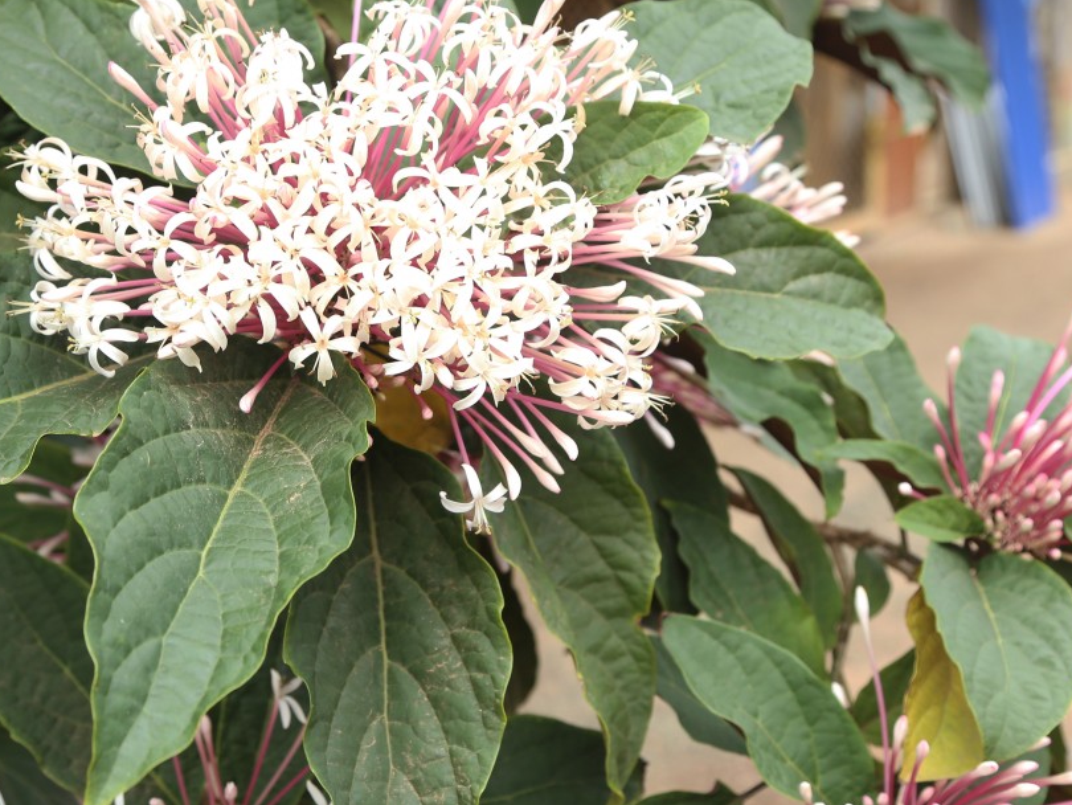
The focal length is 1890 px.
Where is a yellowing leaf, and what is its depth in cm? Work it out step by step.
Location: (937, 701)
Endpoints: (916, 592), (953, 776)
Span in pixels = √((953 - 916)² + (776 - 592)²) = 188 px
Real span ≈ 5.0 cm
Distance = focal length · real span / span in pixels = 1890 · 5.0 / 188 = 50.3 cm
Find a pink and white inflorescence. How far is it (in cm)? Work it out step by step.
Location: (380, 207)
Endpoints: (24, 156), (729, 270)
Span in pixels = √((729 - 24)² + (270 - 156)²) = 714 px
Real span ≈ 17.1 cm
Distance = focal length · real span / span in pixels = 1890 · 17.1 / 714 = 45.3 cm
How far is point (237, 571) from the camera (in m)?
0.416
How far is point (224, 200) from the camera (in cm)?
44.3
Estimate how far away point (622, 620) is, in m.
0.478
